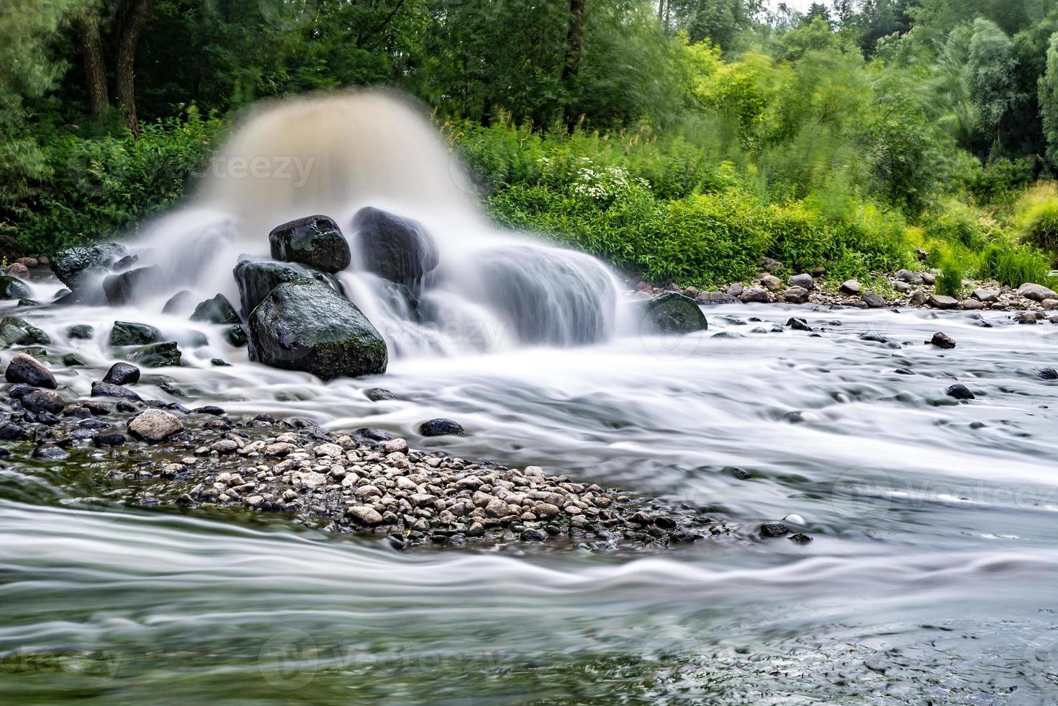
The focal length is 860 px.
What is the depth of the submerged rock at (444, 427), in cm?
564.8
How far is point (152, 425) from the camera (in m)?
5.098
